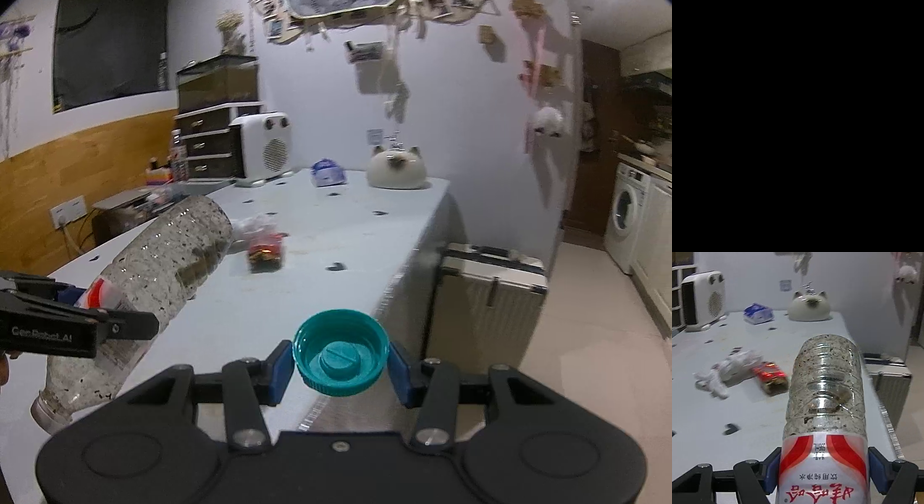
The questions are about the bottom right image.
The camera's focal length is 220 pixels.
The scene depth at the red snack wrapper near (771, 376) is 42 cm.
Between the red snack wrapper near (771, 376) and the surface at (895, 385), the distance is 73 cm.
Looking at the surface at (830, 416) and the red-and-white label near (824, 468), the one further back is the surface at (830, 416).
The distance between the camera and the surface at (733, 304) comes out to 105 cm.
